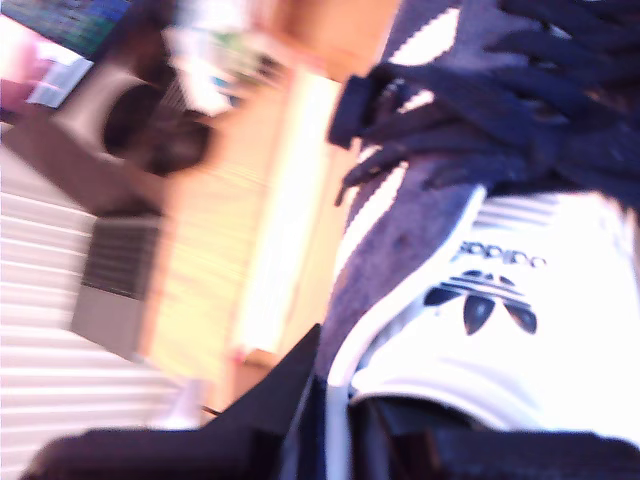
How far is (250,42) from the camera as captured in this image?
560mm

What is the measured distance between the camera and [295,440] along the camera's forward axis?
0.081 meters

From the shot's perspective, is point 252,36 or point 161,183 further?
point 161,183

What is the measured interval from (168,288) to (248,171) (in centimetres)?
21.7

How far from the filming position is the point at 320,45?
477 mm

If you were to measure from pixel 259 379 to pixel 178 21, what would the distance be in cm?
46.6

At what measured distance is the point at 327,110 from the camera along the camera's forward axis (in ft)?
1.599

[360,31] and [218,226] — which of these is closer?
[360,31]

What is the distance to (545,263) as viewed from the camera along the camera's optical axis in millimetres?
87

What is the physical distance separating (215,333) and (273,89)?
32.2 cm

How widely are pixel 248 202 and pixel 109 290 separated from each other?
333mm

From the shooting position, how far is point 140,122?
705 mm

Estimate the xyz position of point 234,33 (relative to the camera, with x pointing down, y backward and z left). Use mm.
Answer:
(-257, -567, 113)

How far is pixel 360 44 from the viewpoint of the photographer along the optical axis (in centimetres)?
43.9

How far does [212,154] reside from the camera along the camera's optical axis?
26.20 inches

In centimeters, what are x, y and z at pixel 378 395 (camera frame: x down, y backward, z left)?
(3.0, -8.8, -1.0)

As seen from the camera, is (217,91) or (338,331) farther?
(217,91)

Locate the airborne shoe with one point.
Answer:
(470, 301)
